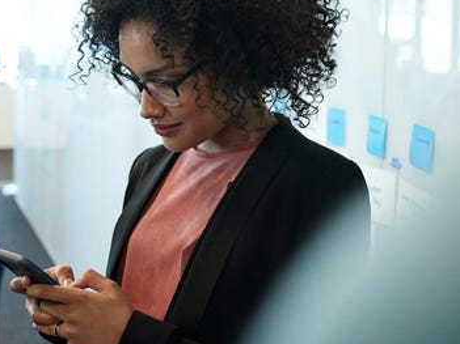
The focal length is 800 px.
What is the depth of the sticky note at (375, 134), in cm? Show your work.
Edge pixels: (378, 115), (375, 157)
Actual size ~ 7.8 cm
Size in the image = sqrt((378 - 375)**2 + (157 - 115)**2) = 42 px
Distance = focal length * actual size / size in the image = 800 * 7.8 / 42 = 148.6 cm
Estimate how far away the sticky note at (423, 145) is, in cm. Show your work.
Edge pixels: (424, 126), (419, 170)
Actual size ~ 7.4 cm
Size in the image = sqrt((424 - 419)**2 + (170 - 126)**2) = 44 px
Distance = focal length * actual size / size in the image = 800 * 7.4 / 44 = 134.5 cm
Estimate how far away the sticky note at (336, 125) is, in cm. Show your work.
Edge pixels: (336, 108), (335, 146)
Actual size ~ 7.9 cm
Size in the image = sqrt((336 - 335)**2 + (146 - 108)**2) = 38 px
Distance = focal length * actual size / size in the image = 800 * 7.9 / 38 = 166.3 cm
